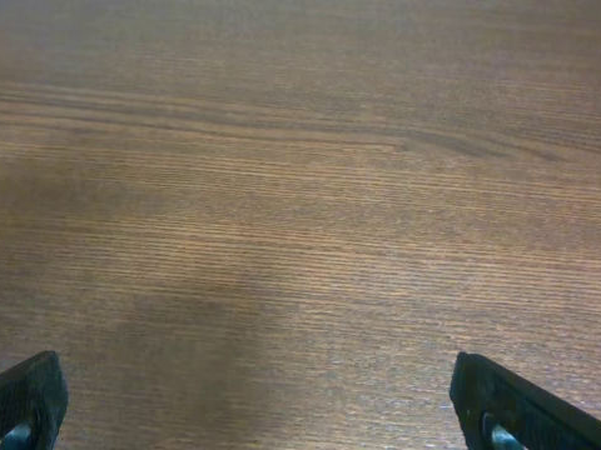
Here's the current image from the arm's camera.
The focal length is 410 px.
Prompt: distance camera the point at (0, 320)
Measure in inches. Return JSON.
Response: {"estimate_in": 6.8}

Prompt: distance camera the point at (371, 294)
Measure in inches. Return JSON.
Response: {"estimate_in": 8.1}

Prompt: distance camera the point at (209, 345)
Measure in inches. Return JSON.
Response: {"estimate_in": 7.1}

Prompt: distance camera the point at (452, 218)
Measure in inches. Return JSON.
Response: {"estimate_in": 9.2}

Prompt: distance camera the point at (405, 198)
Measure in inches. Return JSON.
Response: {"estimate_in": 9.4}

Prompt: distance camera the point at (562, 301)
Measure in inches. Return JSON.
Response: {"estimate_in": 8.5}

